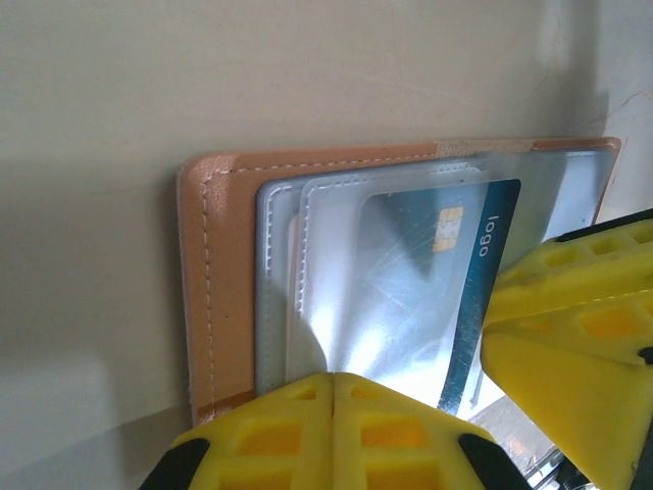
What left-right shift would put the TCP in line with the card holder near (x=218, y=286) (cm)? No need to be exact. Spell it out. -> Left: two centimetres.
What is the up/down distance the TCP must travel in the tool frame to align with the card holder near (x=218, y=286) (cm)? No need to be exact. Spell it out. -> Up: three centimetres.
